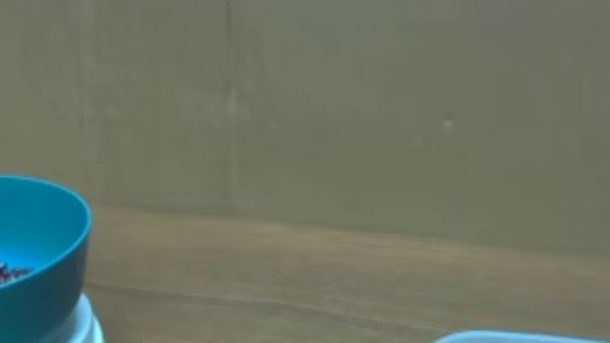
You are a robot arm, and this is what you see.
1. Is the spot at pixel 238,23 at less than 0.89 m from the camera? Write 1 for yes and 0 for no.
1
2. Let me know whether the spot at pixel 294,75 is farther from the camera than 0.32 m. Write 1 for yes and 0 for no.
1
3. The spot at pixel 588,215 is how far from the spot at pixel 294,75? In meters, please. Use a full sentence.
The distance of the spot at pixel 294,75 from the spot at pixel 588,215 is about 0.282 m.
